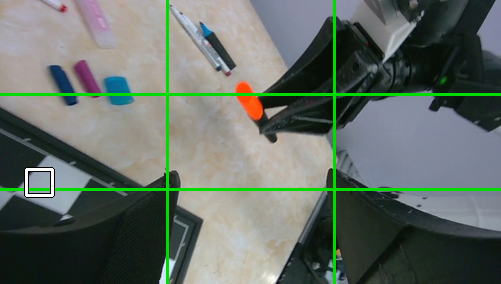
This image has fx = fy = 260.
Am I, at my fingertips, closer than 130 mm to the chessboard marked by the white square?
No.
